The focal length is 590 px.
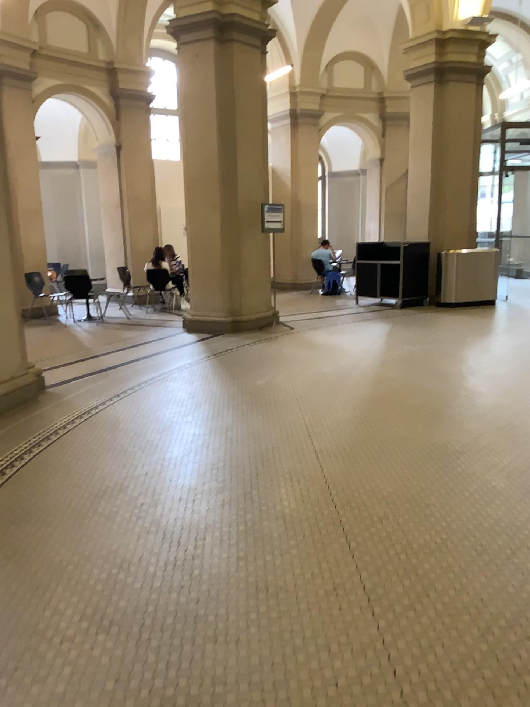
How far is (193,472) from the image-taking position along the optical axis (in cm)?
359

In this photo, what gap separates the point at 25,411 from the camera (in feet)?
16.0

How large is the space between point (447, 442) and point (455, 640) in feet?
6.70

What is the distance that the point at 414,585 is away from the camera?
240cm

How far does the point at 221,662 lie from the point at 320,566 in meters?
0.68

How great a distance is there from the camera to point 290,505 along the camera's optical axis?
312 cm

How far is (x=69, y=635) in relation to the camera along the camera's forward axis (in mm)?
2146

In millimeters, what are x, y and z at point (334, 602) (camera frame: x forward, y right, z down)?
(2309, 266, 981)

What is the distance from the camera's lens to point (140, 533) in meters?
2.87

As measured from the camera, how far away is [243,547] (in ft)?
8.91

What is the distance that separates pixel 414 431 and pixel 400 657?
7.69 feet

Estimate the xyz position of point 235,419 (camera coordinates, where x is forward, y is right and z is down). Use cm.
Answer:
(456, -24, 53)

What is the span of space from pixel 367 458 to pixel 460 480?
0.59 m

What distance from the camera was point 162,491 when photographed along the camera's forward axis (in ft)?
10.9

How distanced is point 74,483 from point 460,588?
2.20 metres

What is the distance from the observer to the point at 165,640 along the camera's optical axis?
211 centimetres

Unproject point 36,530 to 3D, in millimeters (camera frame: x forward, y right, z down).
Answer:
(2920, -1139, 885)
